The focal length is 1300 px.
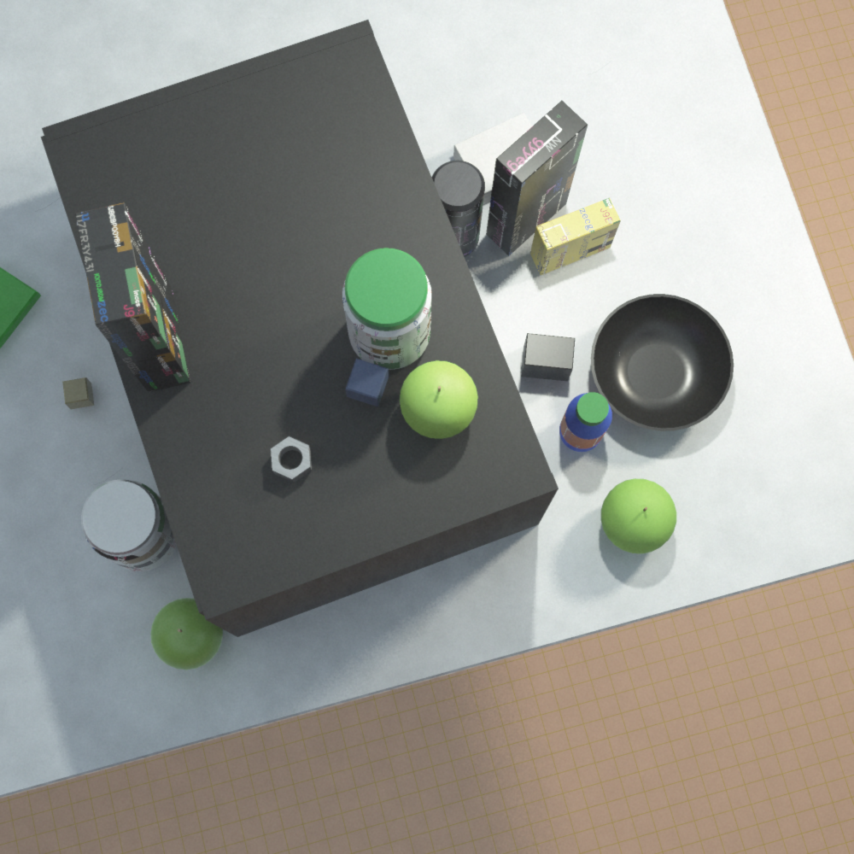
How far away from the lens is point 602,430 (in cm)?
124.8

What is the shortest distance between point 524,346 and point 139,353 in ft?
1.436

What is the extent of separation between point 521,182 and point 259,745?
3.675 ft

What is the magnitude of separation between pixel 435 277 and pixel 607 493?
1.004 feet

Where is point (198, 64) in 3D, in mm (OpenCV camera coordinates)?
(-249, -396, 1414)

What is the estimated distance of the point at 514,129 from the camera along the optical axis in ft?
4.476

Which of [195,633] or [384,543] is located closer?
[384,543]

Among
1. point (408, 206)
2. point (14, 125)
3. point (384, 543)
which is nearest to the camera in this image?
point (384, 543)

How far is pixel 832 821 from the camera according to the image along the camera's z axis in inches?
77.08

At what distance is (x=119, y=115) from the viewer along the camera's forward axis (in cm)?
118.8

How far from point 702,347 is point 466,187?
0.979ft

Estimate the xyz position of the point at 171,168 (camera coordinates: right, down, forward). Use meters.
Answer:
(-0.232, -0.235, 1.176)

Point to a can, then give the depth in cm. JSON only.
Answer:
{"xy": [462, 200], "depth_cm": 123.4}

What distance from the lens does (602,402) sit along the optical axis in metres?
1.228

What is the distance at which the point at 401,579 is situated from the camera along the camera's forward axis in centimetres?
128.4

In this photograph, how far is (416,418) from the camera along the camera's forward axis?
1074 mm

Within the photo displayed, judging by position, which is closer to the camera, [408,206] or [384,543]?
[384,543]

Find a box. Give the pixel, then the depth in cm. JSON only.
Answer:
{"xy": [131, 297], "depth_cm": 94.8}

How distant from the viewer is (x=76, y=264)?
1.359 metres
